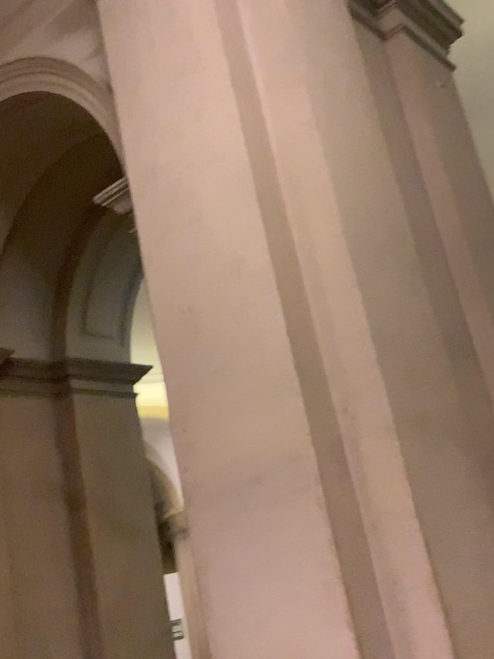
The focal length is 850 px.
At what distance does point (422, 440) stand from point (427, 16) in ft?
8.29

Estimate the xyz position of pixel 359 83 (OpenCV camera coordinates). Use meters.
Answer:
(0.43, -0.95, 3.24)

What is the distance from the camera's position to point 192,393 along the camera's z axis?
277 cm

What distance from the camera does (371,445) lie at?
8.28 feet

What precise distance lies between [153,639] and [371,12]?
11.7 feet

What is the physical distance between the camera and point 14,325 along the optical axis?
5.01 meters

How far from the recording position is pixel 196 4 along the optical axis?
9.78 ft

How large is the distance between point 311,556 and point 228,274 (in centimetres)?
92

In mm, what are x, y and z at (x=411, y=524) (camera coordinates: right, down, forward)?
(465, 551, 2405)

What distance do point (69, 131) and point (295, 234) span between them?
82.7 inches

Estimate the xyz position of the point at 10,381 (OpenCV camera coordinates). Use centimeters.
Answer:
(-133, 29, 483)

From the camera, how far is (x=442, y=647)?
2.32 metres

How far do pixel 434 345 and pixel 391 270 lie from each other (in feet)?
1.05

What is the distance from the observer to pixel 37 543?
15.3 ft

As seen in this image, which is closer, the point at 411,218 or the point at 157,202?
the point at 157,202

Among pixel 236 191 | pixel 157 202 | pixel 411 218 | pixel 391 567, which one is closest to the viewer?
pixel 391 567

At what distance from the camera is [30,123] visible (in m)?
4.24

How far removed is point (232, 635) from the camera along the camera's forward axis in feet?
8.37

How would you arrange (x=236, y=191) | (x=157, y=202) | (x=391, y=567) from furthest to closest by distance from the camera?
(x=157, y=202) > (x=236, y=191) > (x=391, y=567)

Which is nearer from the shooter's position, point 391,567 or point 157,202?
point 391,567

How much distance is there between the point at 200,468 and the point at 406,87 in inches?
82.7

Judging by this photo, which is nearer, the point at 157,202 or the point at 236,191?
the point at 236,191

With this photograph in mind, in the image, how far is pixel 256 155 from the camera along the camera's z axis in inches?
111
